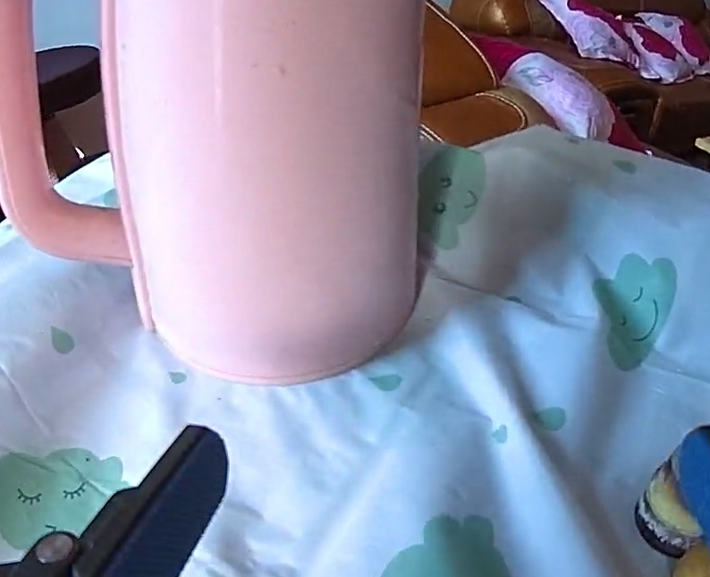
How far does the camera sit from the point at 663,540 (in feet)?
0.505

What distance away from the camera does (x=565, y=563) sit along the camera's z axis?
15.3 cm

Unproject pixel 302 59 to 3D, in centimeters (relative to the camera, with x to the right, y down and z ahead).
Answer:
(-1.9, -7.3, 16.5)

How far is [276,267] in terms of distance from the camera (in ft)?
0.681

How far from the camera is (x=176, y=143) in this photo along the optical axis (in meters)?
0.180

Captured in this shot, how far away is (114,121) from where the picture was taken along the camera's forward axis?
0.615ft

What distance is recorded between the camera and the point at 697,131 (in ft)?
6.818

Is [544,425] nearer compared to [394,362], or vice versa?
[544,425]

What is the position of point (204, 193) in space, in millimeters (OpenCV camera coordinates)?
(-55, -33, 190)

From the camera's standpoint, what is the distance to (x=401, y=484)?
7.26 inches

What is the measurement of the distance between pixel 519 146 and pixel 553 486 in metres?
0.179

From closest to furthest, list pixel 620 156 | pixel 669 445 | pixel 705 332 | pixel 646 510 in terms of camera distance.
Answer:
pixel 646 510 → pixel 669 445 → pixel 705 332 → pixel 620 156

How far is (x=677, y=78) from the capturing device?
212.1 centimetres

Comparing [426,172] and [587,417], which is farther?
[426,172]

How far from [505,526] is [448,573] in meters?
0.029

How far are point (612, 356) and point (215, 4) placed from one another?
21.2cm

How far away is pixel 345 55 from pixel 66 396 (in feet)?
0.583

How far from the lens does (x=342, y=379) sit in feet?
0.766

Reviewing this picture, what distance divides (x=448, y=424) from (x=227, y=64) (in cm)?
15.2

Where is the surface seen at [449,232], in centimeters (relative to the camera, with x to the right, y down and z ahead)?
(5.0, -3.0, 28.9)

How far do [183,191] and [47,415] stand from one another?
111 millimetres

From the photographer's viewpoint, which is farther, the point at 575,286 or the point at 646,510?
the point at 575,286

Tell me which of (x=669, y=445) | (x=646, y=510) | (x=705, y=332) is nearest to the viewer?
(x=646, y=510)
